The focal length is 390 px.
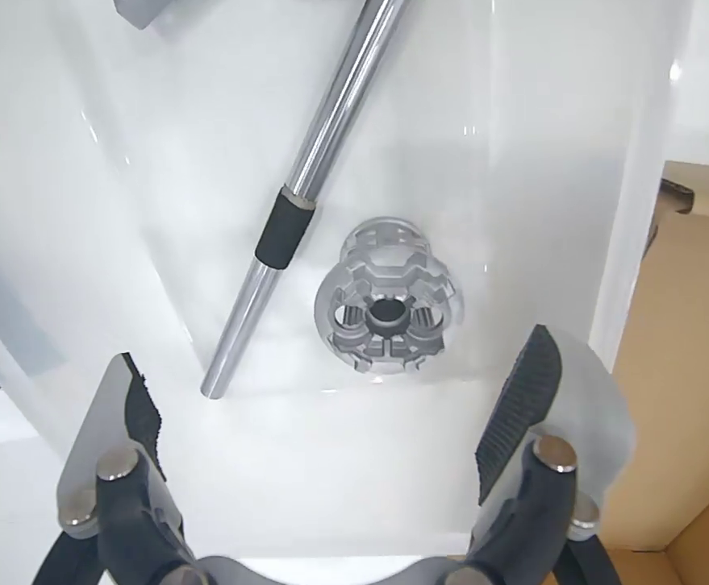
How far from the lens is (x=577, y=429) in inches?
3.12

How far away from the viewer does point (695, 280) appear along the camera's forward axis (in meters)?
0.201

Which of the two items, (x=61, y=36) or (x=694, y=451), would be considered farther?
(x=694, y=451)

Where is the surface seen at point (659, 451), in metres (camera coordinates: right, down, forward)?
(0.217, 0.114, 0.265)

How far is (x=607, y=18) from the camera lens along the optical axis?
0.149 meters

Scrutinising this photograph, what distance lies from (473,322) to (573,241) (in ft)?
0.217

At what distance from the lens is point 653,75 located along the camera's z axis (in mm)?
158

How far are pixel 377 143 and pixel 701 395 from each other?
0.257 metres

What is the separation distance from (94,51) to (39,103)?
39mm

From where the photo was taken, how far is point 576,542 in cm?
7.6

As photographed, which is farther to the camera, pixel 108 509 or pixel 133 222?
pixel 133 222

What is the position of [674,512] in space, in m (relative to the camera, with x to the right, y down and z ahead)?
(0.262, 0.181, 0.299)

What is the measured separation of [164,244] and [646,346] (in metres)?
0.281

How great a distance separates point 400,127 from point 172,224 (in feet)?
0.408

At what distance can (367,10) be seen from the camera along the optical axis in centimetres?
14.4

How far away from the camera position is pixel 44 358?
247 mm

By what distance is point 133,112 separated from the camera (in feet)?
0.564

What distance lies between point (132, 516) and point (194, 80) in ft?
0.551

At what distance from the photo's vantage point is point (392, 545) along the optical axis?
0.352 metres

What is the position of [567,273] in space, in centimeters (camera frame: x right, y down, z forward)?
(11.1, -0.9, 20.4)

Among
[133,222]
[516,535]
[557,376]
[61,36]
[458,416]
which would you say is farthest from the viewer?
[458,416]

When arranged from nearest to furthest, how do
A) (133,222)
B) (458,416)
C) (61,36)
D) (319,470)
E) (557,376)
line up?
1. (557,376)
2. (61,36)
3. (133,222)
4. (458,416)
5. (319,470)
